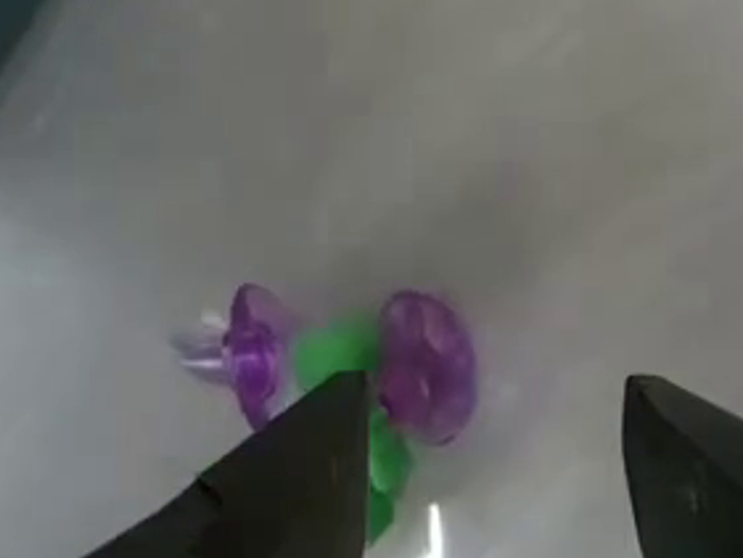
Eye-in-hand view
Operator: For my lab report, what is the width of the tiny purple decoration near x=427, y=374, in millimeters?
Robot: 14 mm
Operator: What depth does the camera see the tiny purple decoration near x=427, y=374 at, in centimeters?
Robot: 13.2 cm
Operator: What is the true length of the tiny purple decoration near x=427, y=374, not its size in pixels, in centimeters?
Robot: 2.3 cm
